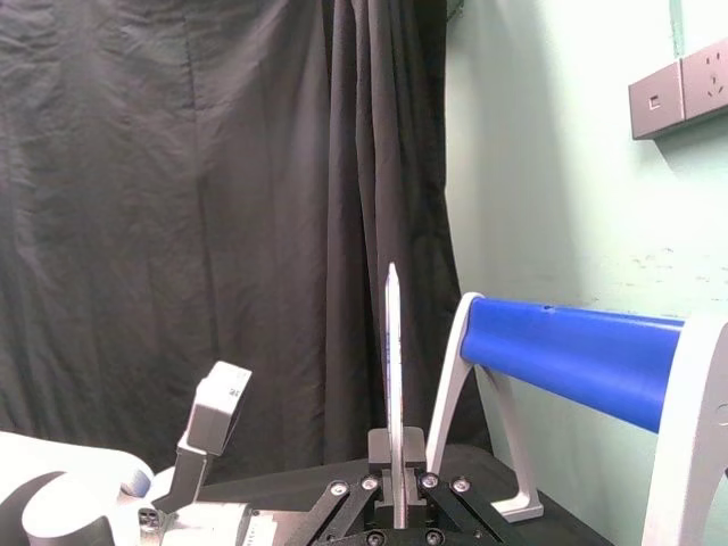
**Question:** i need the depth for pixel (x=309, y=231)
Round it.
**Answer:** Roughly 118 cm.

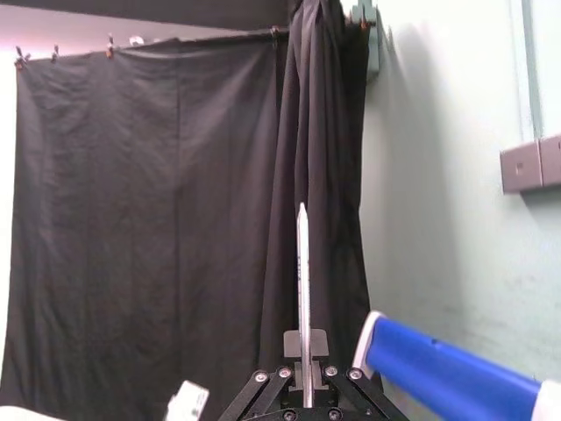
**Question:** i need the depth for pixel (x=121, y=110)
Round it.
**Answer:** Roughly 134 cm.

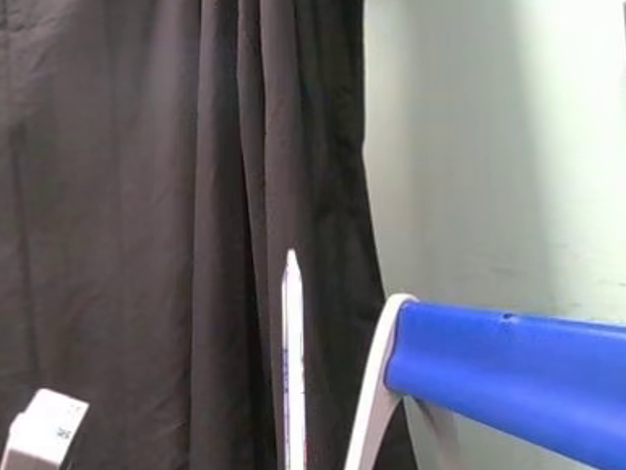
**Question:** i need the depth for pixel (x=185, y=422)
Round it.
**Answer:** Roughly 114 cm.

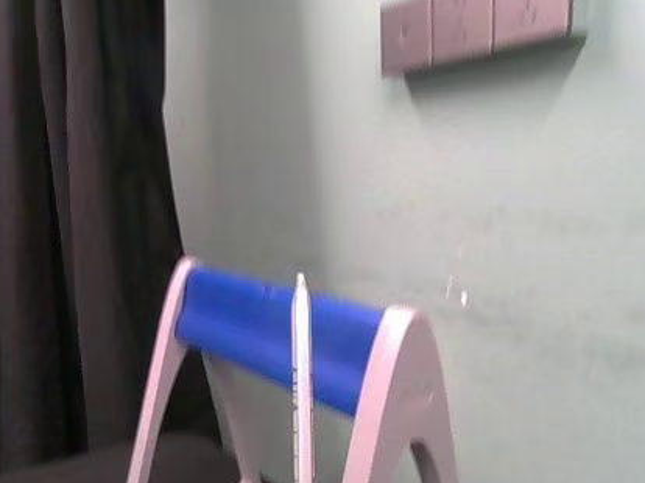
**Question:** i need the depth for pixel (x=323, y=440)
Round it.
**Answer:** Roughly 107 cm.

